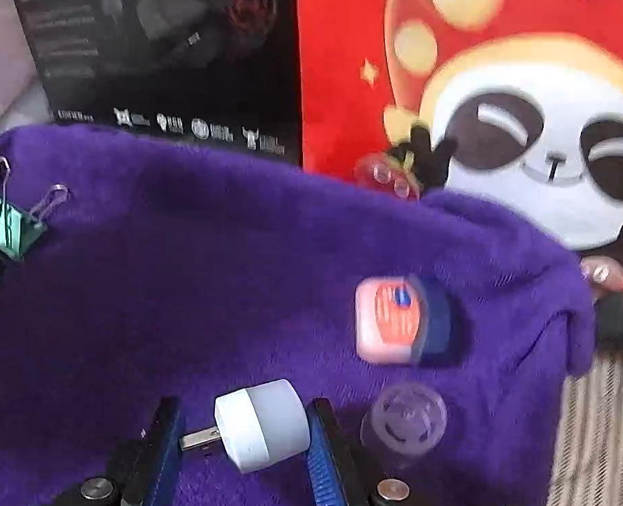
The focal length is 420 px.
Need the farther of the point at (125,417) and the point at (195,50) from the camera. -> point at (195,50)
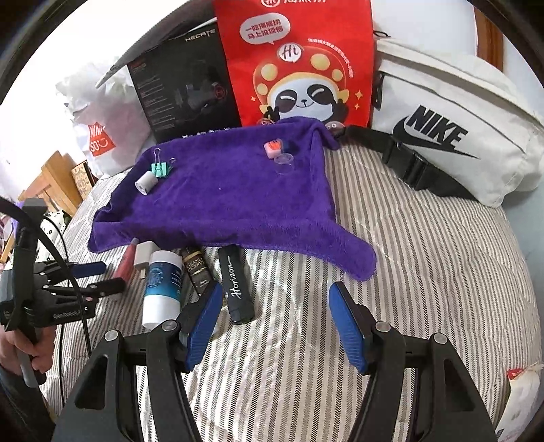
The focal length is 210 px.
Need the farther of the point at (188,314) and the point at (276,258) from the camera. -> point at (276,258)
